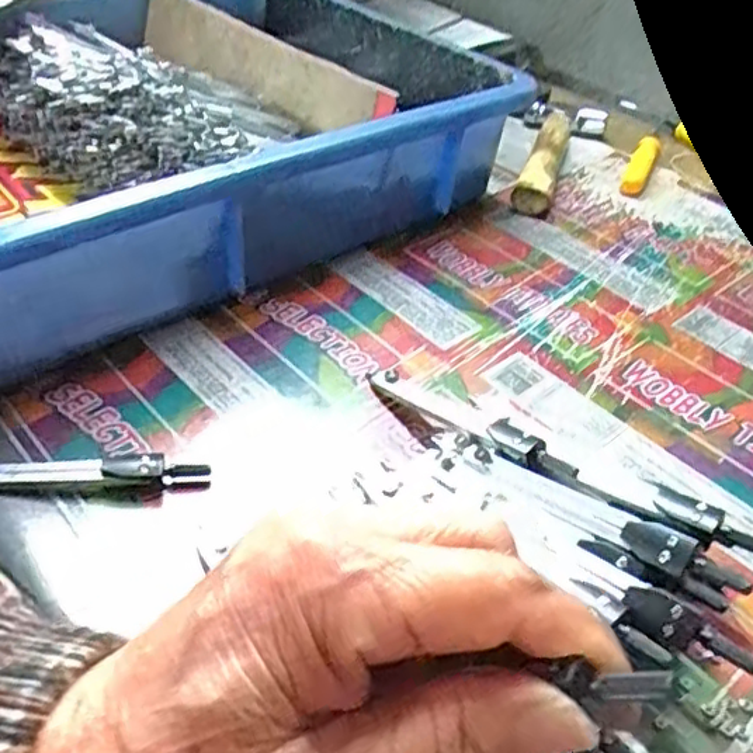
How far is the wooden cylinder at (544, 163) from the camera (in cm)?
53.5
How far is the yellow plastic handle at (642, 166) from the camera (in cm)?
53.9
